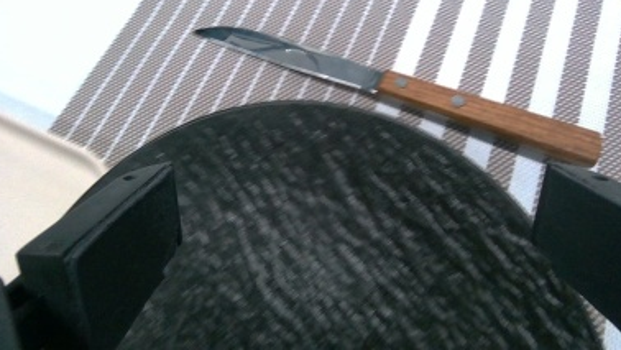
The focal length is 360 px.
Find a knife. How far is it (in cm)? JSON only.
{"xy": [572, 143], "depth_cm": 14.9}
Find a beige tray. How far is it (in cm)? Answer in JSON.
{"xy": [35, 171], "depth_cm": 17.3}
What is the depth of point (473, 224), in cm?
13.3
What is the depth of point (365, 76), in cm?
17.9
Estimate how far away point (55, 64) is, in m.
0.20
